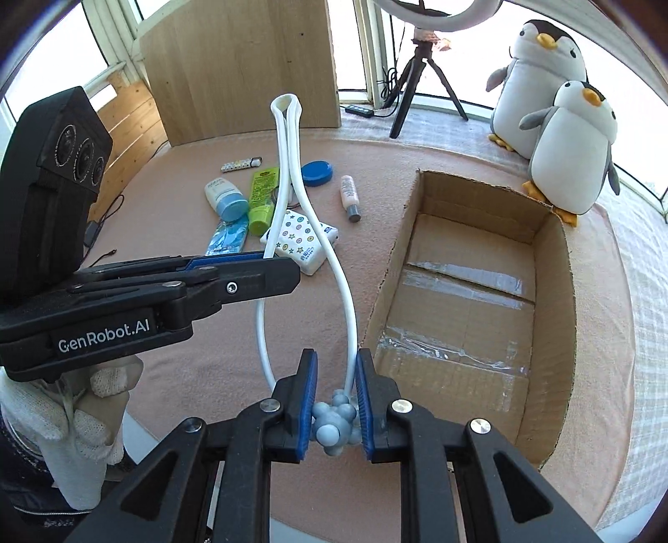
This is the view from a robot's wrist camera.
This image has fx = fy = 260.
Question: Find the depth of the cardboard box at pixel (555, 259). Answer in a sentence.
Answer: The cardboard box at pixel (555, 259) sits about 189 mm away.

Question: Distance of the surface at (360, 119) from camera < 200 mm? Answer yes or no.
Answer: no

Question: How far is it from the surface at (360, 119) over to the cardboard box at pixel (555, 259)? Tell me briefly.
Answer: Straight line: 436 mm.

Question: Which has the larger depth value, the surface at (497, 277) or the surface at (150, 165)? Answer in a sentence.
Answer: The surface at (150, 165) is the more distant one.

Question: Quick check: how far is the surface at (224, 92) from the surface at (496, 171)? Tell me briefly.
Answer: About 574 mm, straight-line.

